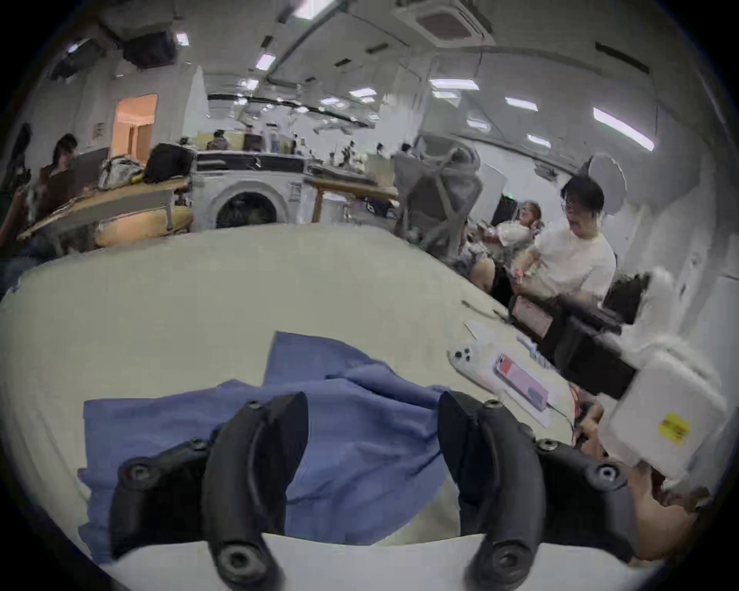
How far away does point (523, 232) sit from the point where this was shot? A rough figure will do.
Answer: 58 in.
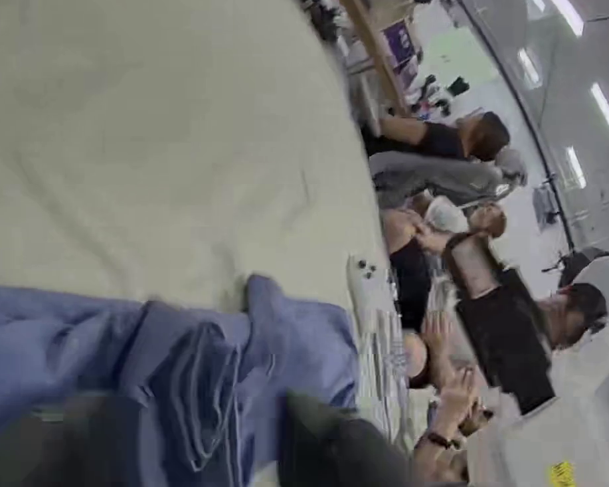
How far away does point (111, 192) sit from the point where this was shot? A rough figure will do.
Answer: 8 in.
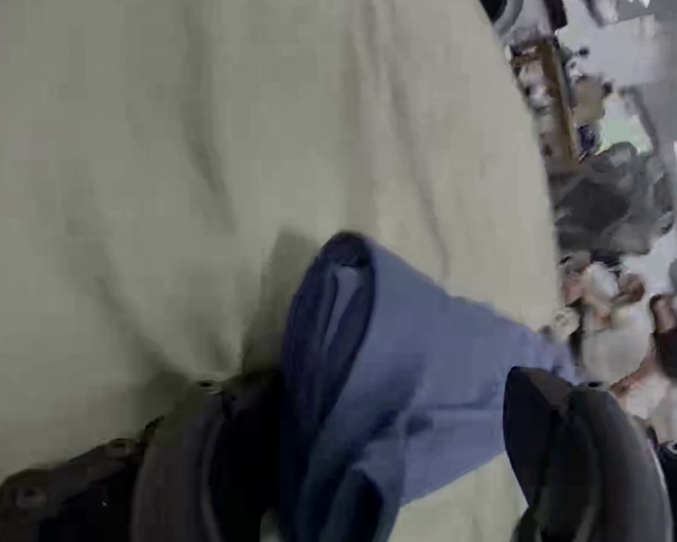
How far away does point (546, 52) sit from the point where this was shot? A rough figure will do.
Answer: 41 in.
